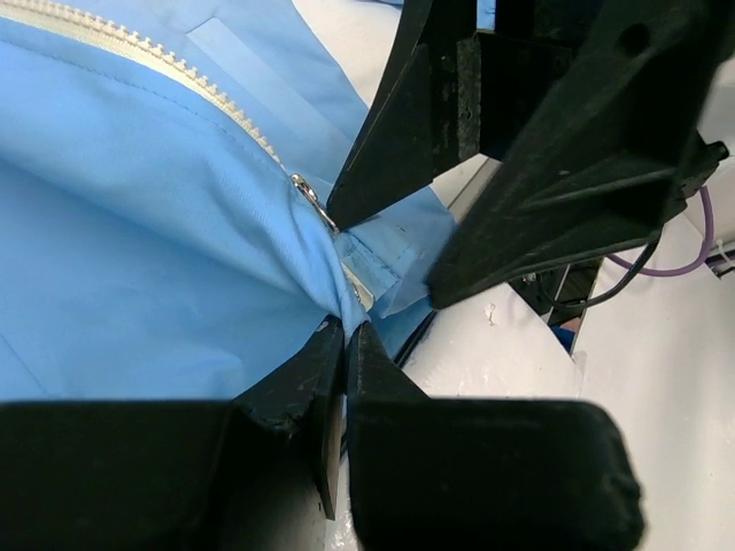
The 3D distance between point 26,262 and point 609,408 comes to forty-three centimetres.
Relative to the camera, point 337,152 sits at a depth of thirty-three centimetres.
The camera is separated from point 306,123 by thirty-three centimetres.
From the lens, point 95,237 is about twenty centimetres away.
